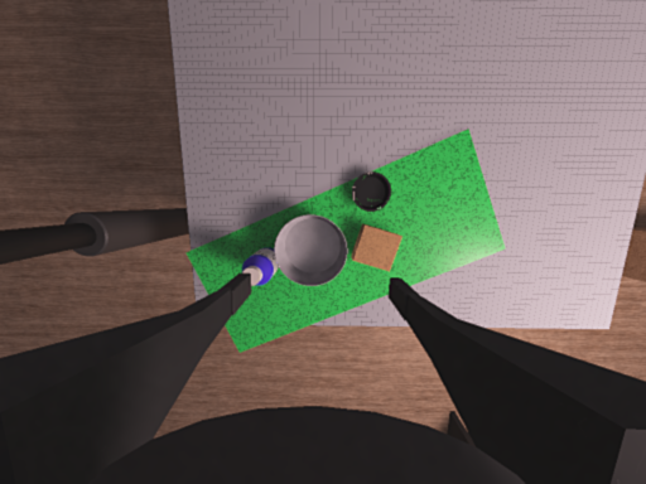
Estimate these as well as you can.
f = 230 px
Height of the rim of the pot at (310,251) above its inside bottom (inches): 2.0 inches
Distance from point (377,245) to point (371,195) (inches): 3.8 inches
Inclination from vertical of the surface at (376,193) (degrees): 89°
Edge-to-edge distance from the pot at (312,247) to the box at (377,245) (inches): 0.7 inches
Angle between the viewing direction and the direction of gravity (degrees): 10°
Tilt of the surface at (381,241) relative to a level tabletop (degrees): 0°
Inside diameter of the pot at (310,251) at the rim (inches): 5.2 inches
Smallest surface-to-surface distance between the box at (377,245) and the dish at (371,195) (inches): 1.0 inches
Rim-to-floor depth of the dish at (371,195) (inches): 0.5 inches
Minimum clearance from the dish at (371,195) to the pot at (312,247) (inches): 2.2 inches
